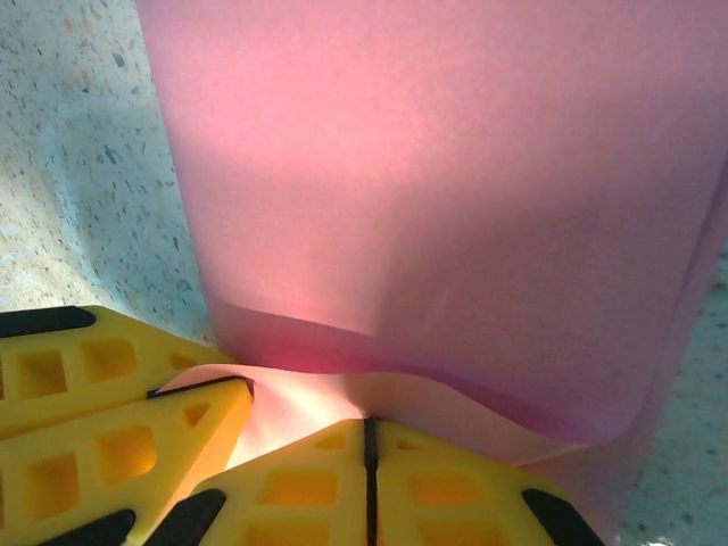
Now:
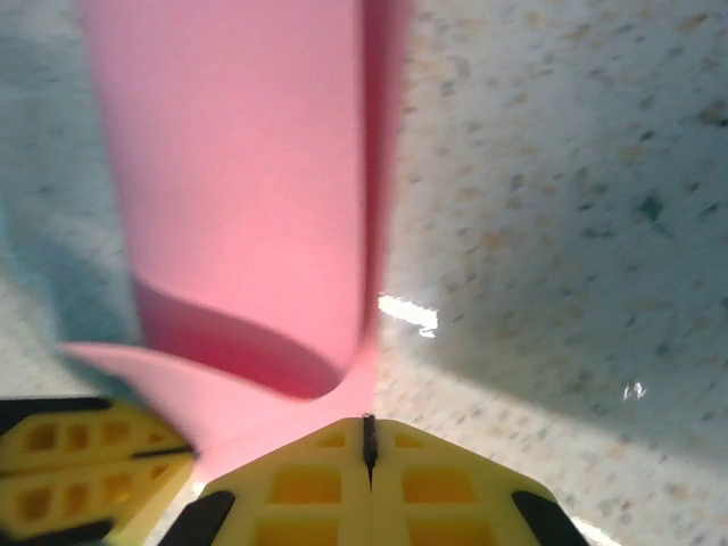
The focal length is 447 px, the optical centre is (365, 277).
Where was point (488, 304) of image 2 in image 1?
out of view
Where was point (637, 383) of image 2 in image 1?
out of view
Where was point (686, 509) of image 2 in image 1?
out of view
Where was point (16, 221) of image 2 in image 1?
[73, 206]
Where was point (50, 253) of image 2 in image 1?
[115, 247]
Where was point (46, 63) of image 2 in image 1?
out of view
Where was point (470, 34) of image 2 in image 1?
out of view
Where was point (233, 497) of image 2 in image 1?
on the gripper
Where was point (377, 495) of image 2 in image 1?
on the gripper
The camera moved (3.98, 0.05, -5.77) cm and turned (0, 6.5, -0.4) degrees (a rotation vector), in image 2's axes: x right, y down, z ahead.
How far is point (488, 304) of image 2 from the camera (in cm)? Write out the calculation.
Same point in image 1: out of view, so can't triangulate
Estimated depth ~ 9.3 cm
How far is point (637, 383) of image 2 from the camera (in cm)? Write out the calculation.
Same point in image 1: out of view, so can't triangulate
Estimated depth ~ 8.3 cm
